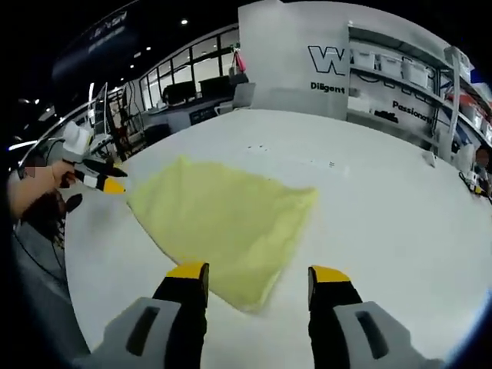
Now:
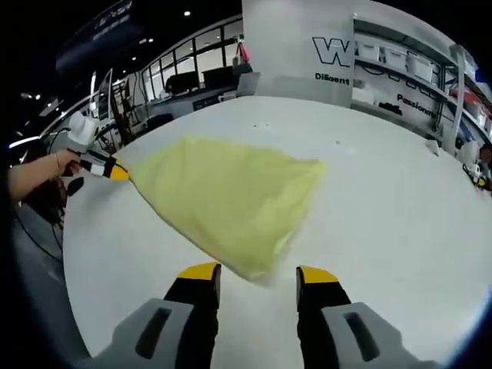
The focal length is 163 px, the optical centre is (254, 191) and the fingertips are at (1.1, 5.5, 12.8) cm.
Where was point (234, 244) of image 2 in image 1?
[226, 278]
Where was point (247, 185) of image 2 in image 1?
[241, 218]
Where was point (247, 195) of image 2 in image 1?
[240, 230]
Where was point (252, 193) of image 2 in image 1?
[245, 227]
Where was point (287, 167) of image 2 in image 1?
[281, 197]
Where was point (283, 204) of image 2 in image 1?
[275, 237]
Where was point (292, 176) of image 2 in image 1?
[285, 207]
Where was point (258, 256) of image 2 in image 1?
[250, 292]
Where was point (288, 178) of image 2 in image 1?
[281, 210]
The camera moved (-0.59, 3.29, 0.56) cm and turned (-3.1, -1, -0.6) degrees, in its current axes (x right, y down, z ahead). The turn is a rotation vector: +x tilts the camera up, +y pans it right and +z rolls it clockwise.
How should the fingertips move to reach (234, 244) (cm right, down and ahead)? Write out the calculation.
Match in image 1: (226, 278)
Lens distortion: too large to triangulate
Depth by eye ≈ 16.0 cm
Right of the camera ≈ -2.0 cm
Down from the camera ≈ 5.4 cm
From the fingertips = (right, down, depth) - fingertips = (-2.0, 5.4, 16.0) - (1.1, 5.5, 12.8) = (-3.1, -0.1, 3.2) cm
If I closed now, would that point be between the fingertips? no
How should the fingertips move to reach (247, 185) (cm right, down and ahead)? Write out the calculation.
Match in image 1: (241, 218)
Lens distortion: small
Corrected for the turn = (241, 218) rotated by (3.1, 1, 0.6) degrees = (244, 209)
Parallax in y = 209 - 185 = 24 px
Pixels from centre = 209 - 191 = 18 px
Depth = (focal length * move down - pixels from centre * move ahead) / parallax = (163 * 3.29 - 18 * 0.56) / 24 = (536.27 - 10.08) / 24 = 526.19 / 24 = 21.9 cm
Right of the camera = (x - centre x) * depth / focal length = (247 - 254) * 21.9 / 163 = -0.9 cm
Down from the camera = (y - centre y) * depth / focal length = (185 - 191) * 21.9 / 163 = -0.8 cm
From the fingertips = (right, down, depth) - fingertips = (-0.9, -0.8, 21.9) - (1.1, 5.5, 12.8) = (-2.0, -6.3, 9.1) cm
If I closed now, would that point be between the fingertips? no
